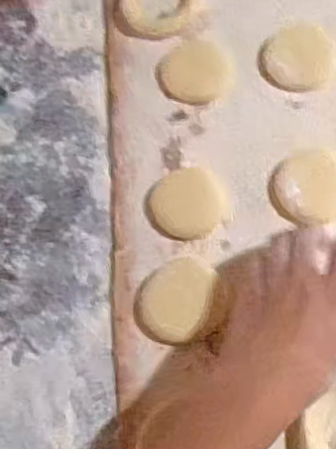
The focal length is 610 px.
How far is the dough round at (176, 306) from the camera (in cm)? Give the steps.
Opposite edges: (178, 257), (178, 346)
Real size ≈ 6.8 cm
Apparent size = 346 - 257 = 89 px
Depth = focal length × real size / apparent size = 610 × 6.8 / 89 = 46.6 cm
